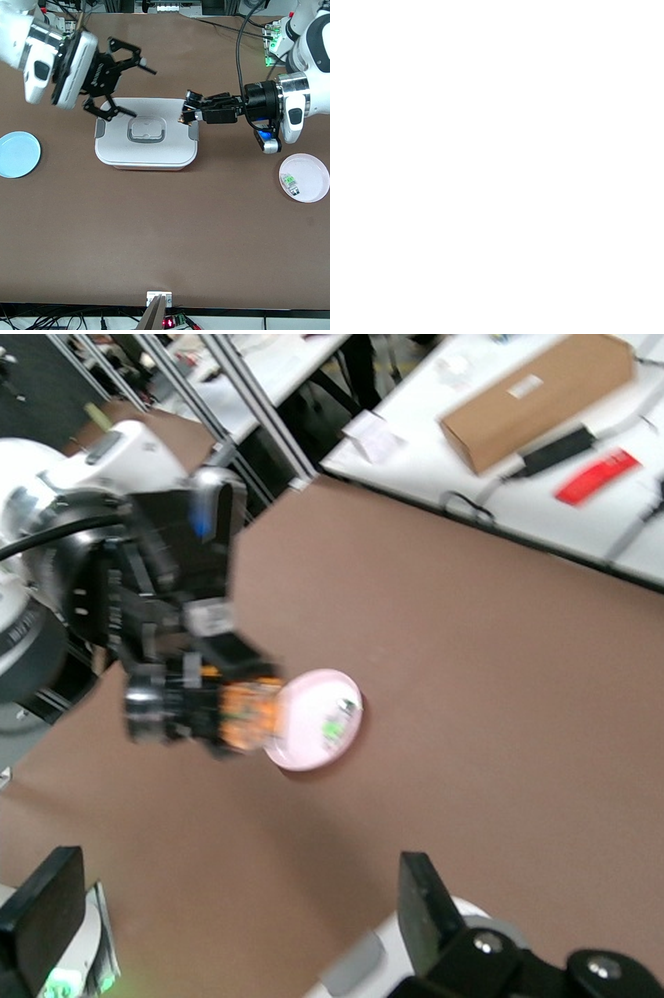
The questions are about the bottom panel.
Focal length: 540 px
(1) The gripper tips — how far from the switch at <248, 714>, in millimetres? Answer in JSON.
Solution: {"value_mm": 164}
